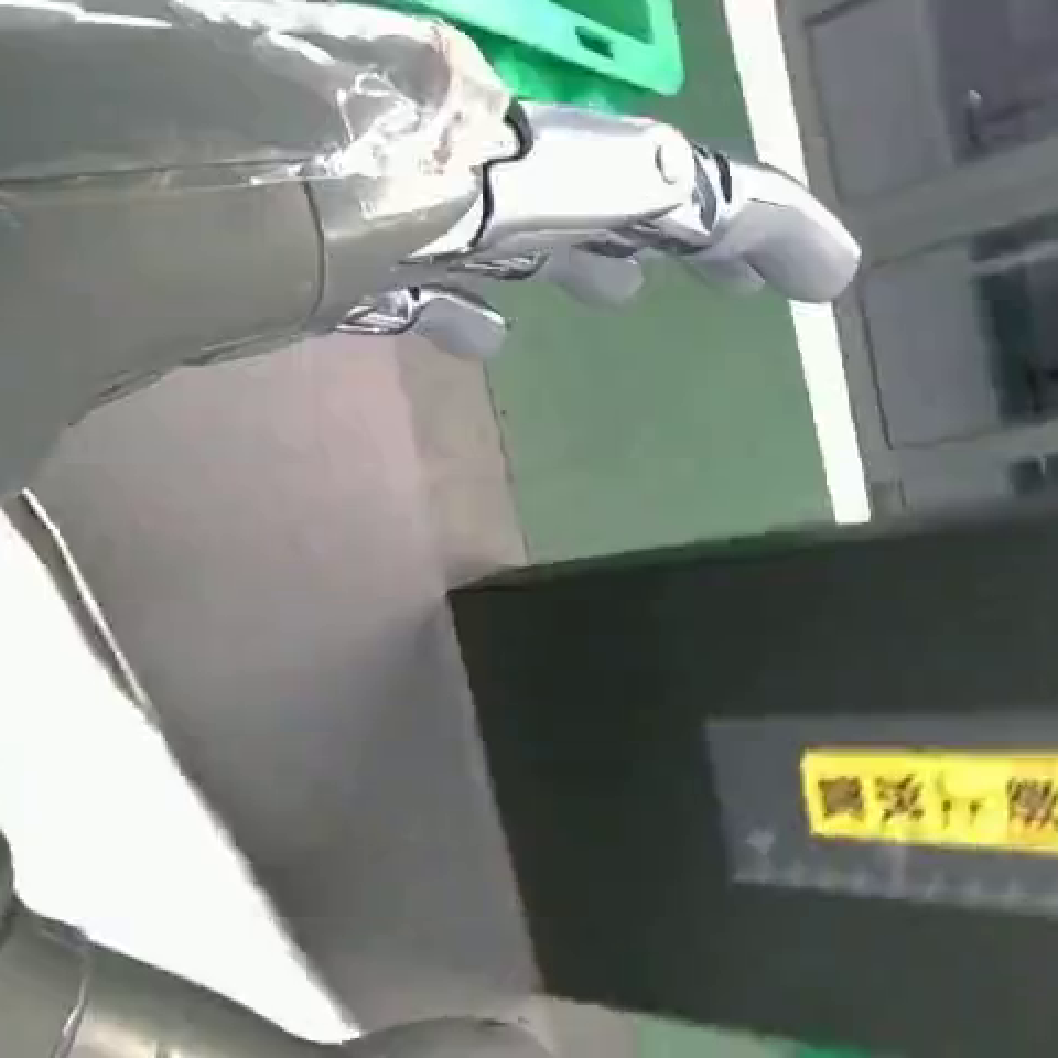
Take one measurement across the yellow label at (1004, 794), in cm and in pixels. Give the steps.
Actual size ~ 2.5 cm
Opposite edges: (1004, 852), (1005, 753)
Size in pixels = sqrt((1005 - 1004)**2 + (852 - 753)**2) = 99 px
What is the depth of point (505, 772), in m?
0.32
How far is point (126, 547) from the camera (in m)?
0.23
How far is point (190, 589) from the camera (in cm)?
24.0
